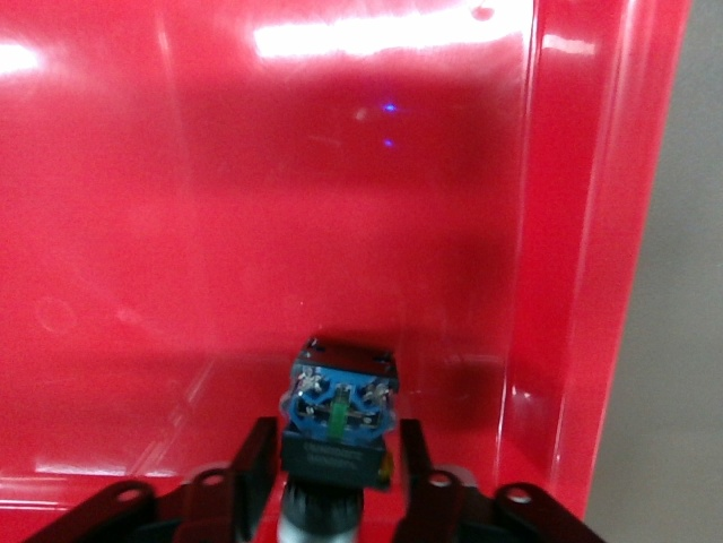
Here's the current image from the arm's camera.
[request] From the camera, how far is pixel (524, 227)?
[reply] 5.6 inches
[request] which is nearer, pixel (139, 289) or the push-button switch near (339, 419)
[reply] The push-button switch near (339, 419)
[request] How far is pixel (26, 252) from me, looking through this camera?
[reply] 6.3 inches
[request] ok so pixel (523, 58) and pixel (634, 517), which one is further away from the camera in this shot
[reply] Pixel (634, 517)
[request] Depth estimate for pixel (259, 360), please.
[reply] 6.8 inches
